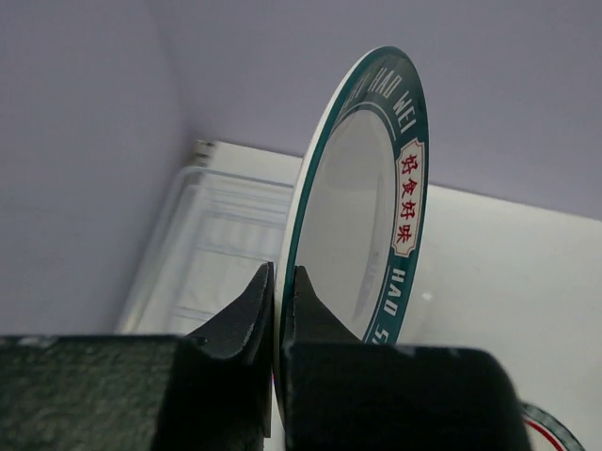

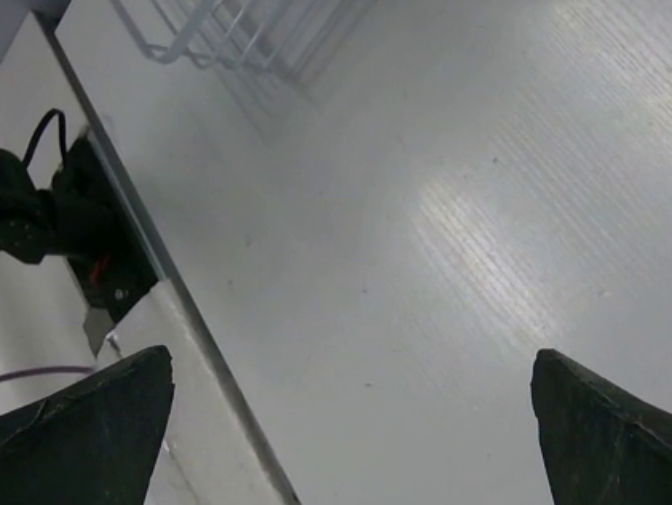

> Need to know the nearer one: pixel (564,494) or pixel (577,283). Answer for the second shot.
pixel (564,494)
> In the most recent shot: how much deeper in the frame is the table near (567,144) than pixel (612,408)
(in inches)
10.7 inches
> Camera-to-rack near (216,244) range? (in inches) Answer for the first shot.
23.7 inches
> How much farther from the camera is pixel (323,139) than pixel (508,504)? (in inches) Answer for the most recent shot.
4.3 inches
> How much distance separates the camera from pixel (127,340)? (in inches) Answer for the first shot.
1.4 inches
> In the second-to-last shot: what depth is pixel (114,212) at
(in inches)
19.5 inches
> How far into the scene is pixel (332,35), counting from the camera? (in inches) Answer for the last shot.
19.2 inches
